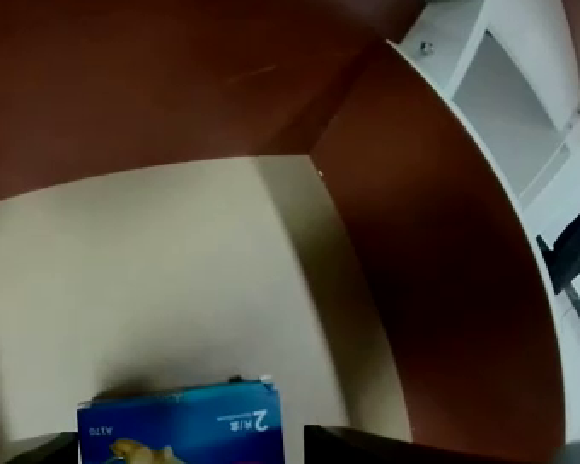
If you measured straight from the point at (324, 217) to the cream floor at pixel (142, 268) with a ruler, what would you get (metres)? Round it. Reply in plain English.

Measured in 3D, the distance from the point at (324, 217) to the cream floor at pixel (142, 268) is 0.13 metres.

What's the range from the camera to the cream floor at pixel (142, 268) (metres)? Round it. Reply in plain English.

Relative to the camera, the cream floor at pixel (142, 268) sits at a depth of 0.13 metres.

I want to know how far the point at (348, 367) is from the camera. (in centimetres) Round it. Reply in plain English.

The estimated depth of the point at (348, 367) from the camera is 15 centimetres.

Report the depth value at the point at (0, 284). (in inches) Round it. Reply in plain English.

The z-distance from the camera to the point at (0, 284) is 3 inches.

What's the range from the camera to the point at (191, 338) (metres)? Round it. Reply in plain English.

From the viewpoint of this photo, the point at (191, 338) is 0.12 metres away.

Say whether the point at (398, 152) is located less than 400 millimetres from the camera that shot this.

Yes.

